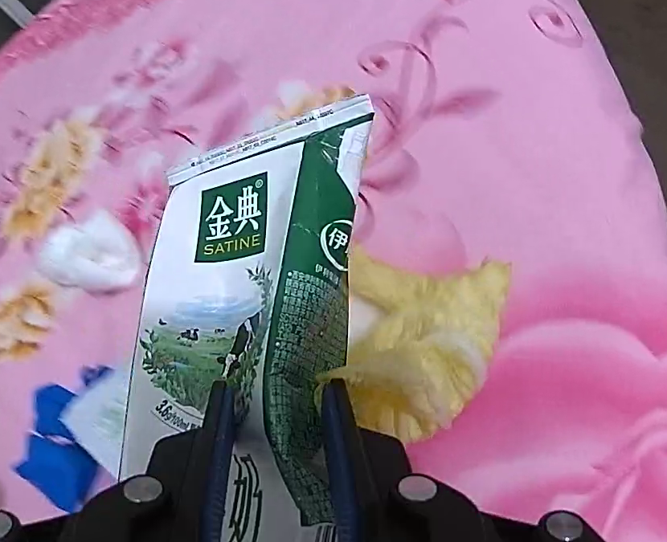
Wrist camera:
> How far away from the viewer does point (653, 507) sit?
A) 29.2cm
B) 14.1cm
B) 14.1cm
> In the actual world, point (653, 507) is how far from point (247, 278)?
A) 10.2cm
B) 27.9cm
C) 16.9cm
C) 16.9cm
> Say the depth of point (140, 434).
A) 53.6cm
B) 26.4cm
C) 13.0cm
C) 13.0cm
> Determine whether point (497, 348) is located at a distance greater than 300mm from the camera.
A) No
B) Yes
A) No
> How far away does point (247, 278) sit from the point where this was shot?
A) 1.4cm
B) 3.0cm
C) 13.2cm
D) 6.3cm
C) 13.2cm
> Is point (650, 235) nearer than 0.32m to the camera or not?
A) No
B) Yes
B) Yes
